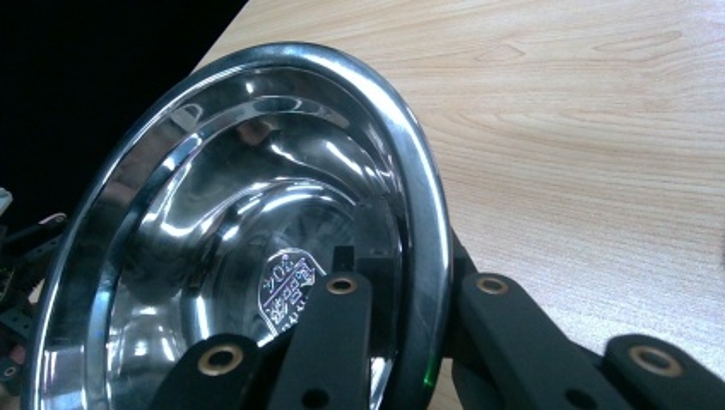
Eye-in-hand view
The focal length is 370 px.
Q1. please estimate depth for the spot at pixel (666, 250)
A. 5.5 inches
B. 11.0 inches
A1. A.

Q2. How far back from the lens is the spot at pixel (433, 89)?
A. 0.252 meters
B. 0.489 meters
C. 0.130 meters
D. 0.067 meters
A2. A.

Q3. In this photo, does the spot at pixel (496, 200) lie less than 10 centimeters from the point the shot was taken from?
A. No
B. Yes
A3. A.

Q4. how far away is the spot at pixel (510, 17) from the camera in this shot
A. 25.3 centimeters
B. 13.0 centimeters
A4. A.

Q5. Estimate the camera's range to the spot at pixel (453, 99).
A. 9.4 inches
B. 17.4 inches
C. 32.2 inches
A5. A.

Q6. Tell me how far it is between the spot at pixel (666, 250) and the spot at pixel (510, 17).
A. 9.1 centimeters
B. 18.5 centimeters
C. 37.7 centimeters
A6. B.

